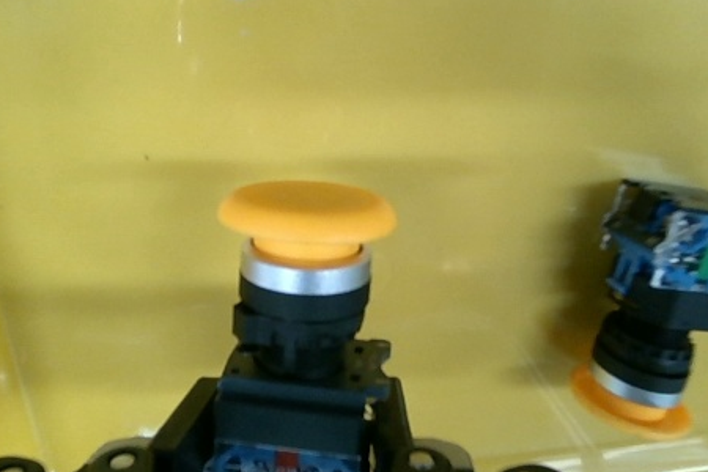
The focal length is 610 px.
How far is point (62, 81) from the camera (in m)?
0.164
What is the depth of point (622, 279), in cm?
19.1
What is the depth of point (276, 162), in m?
0.180
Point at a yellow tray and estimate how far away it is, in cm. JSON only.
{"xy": [117, 18], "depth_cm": 16.0}
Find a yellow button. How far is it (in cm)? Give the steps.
Location: (298, 222)
Opposite edges: (222, 222), (395, 222)
Size in the image = 395 - 222 = 173 px
True size ~ 4.0 cm
Distance = focal length * true size / size in the image = 610 * 4.0 / 173 = 14.1 cm
